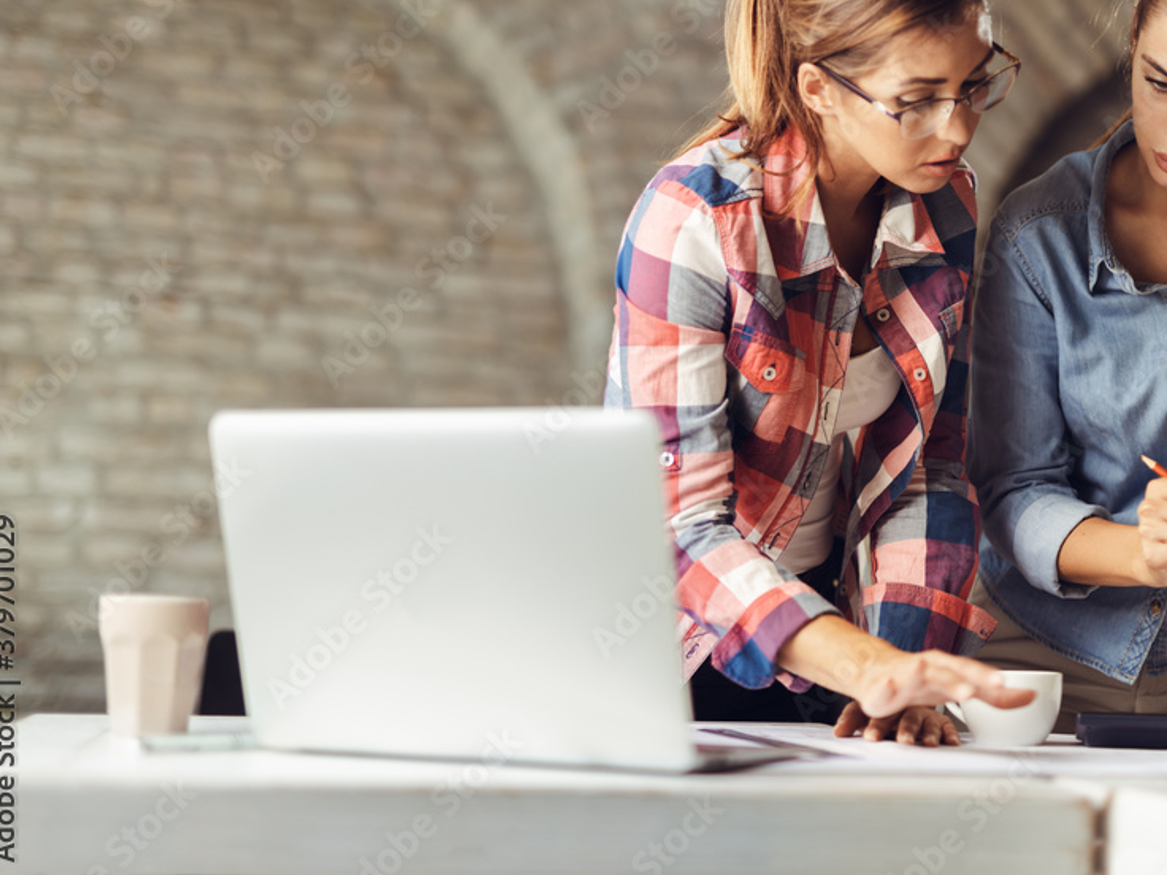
the laptop seen at (457, 588) depth estimate: 131 centimetres
length (the eyeglasses seen at (942, 105)): 14 centimetres
the eyeglasses seen at (942, 105) depth (from camera): 178 centimetres
the eyeglasses seen at (942, 105) → the laptop seen at (457, 588) length: 68 centimetres
